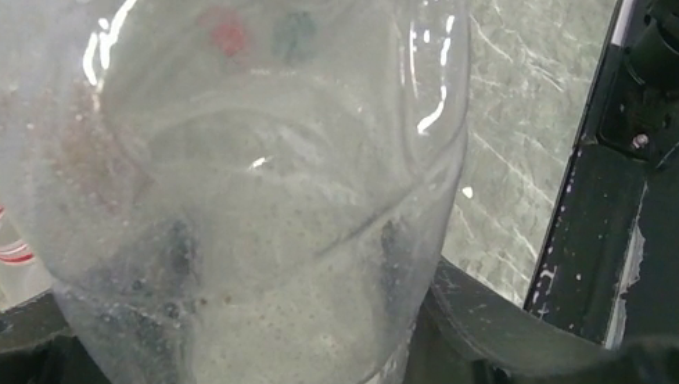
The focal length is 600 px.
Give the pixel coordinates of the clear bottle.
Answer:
(218, 178)

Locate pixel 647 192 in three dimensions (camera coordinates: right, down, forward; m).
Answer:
(0.269, -0.001, 0.531)

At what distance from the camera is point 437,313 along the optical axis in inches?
3.50

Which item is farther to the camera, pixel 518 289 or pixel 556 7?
pixel 556 7

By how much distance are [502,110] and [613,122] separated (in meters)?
0.100

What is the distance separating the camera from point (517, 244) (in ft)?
1.670

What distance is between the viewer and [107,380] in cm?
8.2

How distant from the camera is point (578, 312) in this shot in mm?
487

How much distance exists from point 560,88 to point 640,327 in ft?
0.742

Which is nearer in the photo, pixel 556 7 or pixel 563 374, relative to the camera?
pixel 563 374

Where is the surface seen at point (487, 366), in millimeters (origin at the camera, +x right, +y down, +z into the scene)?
(15, 18, 63)

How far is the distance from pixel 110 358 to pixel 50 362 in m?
0.018

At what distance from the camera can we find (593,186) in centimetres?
53.2

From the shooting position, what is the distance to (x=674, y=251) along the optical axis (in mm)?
510

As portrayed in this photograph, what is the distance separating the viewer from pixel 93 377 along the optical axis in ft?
0.249

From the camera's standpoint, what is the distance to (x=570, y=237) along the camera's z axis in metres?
0.512

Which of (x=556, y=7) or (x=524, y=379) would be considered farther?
(x=556, y=7)

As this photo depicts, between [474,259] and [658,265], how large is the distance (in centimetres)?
15.2
